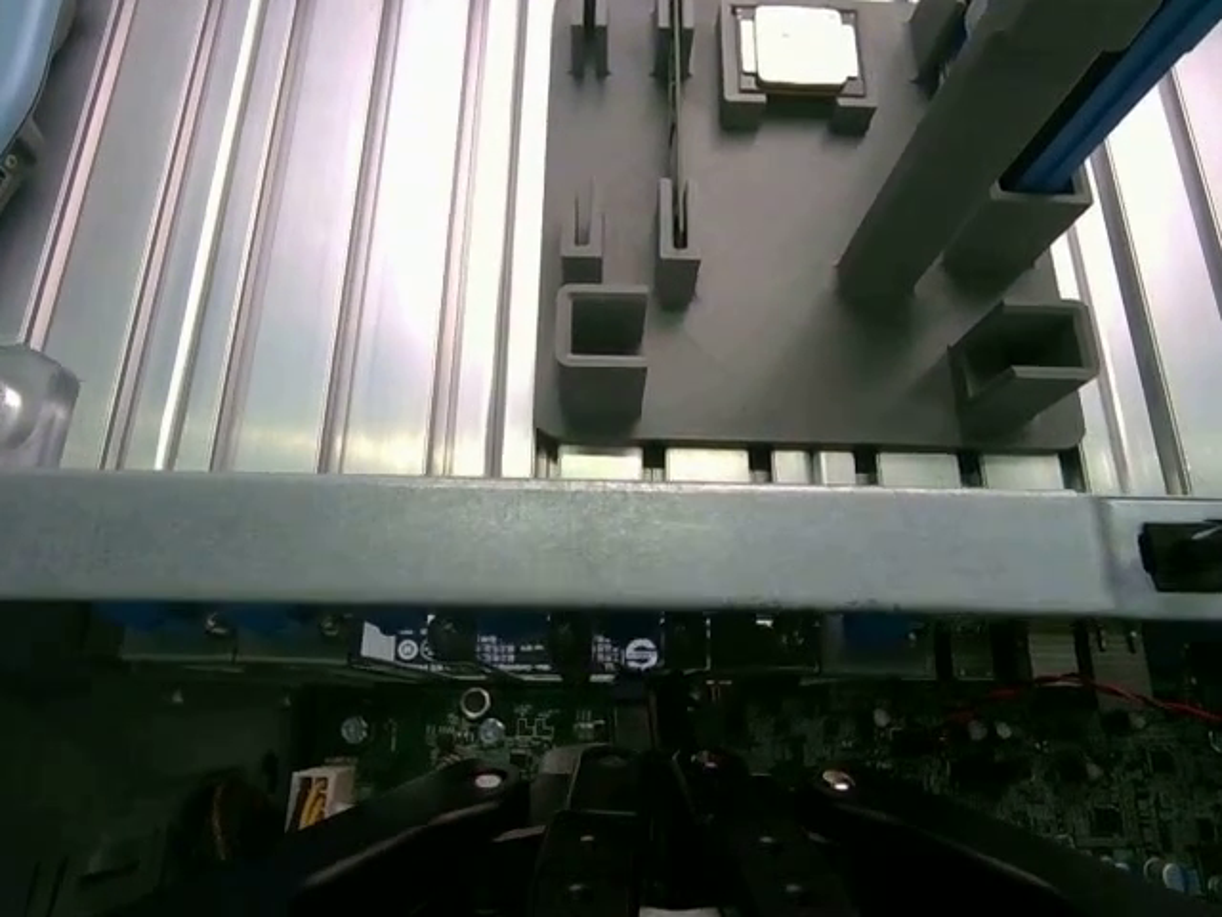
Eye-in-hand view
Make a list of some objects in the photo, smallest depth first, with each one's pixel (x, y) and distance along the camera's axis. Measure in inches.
- silver metal bar: [65, 535]; 3.7 in
- blue plastic part: [860, 631]; 5.1 in
- blue plastic part: [1163, 54]; 8.6 in
- green circuit board: [1138, 789]; 9.0 in
- silver metal bar: [159, 413]; 11.1 in
- silver metal bar: [386, 430]; 11.2 in
- silver metal bar: [516, 432]; 11.2 in
- silver metal bar: [279, 402]; 11.2 in
- black plastic clip: [583, 228]; 11.5 in
- silver metal bar: [94, 308]; 11.6 in
- white square chip: [810, 50]; 12.6 in

